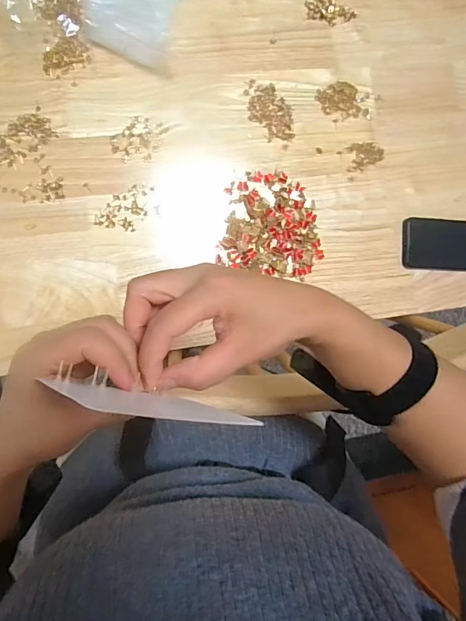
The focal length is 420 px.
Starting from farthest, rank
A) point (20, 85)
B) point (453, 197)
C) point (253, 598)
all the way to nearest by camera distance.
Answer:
1. point (453, 197)
2. point (20, 85)
3. point (253, 598)

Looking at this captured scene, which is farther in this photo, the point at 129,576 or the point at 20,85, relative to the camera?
the point at 20,85

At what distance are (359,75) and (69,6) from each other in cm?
42.1

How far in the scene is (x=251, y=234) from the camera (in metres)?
0.572

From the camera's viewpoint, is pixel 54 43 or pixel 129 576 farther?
pixel 54 43

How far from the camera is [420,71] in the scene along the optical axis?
2.072ft

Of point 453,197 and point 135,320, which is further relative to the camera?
point 453,197

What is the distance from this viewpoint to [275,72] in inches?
22.85

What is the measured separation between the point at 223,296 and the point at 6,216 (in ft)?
1.307

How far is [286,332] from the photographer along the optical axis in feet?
0.891

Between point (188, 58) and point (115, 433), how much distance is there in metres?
0.491

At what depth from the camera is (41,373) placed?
0.757 ft

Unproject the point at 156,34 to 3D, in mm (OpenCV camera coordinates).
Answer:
(-101, -364, 508)

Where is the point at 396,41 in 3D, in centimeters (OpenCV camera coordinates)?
(24.8, -41.2, 61.8)

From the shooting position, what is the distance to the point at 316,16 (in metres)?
0.589

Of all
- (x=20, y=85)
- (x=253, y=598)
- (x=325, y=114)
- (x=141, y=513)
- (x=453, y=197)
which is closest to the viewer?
(x=253, y=598)

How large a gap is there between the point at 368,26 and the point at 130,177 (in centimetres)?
43.0

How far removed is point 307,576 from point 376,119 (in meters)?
0.597

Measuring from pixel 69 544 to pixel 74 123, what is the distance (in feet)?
1.588

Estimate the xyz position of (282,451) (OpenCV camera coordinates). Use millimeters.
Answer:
(48, 138, 435)

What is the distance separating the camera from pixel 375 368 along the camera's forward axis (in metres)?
0.297

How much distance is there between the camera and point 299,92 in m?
0.588

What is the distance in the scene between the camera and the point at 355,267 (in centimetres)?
62.7
